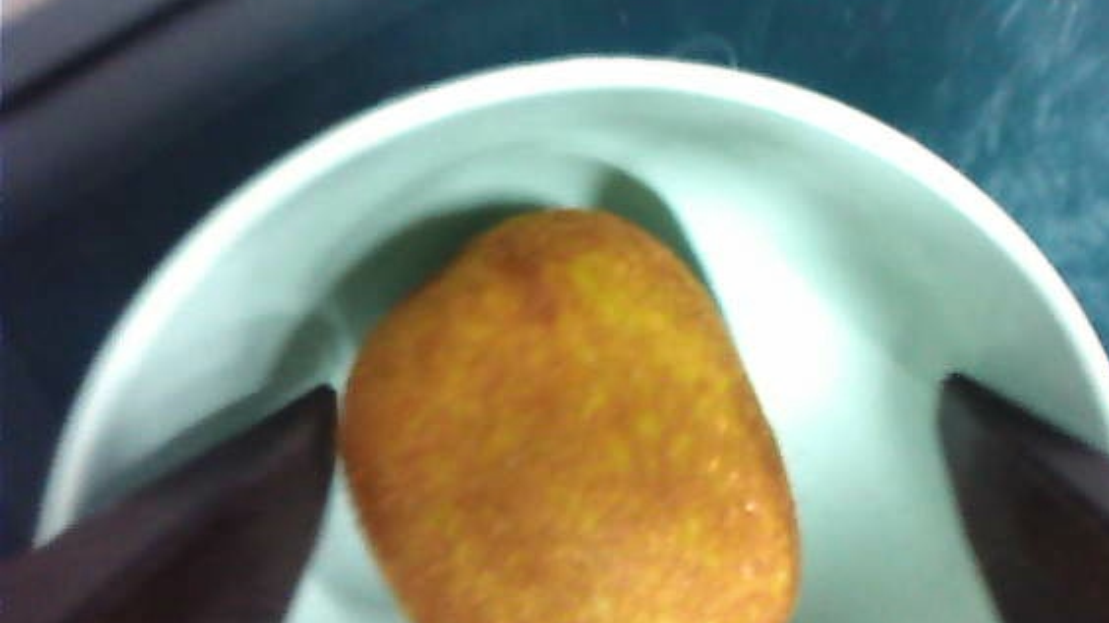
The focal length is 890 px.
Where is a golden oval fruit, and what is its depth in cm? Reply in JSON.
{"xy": [573, 435], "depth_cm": 11.1}
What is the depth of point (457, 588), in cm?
11.2
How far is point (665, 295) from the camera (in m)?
0.122
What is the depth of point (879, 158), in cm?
11.5
